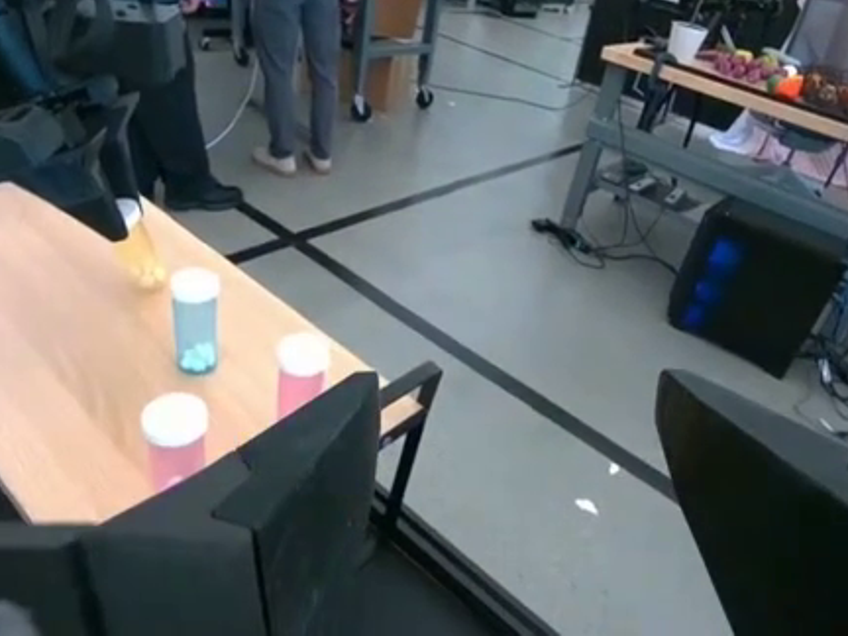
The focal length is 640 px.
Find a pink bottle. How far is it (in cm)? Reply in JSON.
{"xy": [175, 413], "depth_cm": 27.9}
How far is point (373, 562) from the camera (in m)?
0.46
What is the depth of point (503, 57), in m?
5.23
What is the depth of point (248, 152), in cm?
301.8
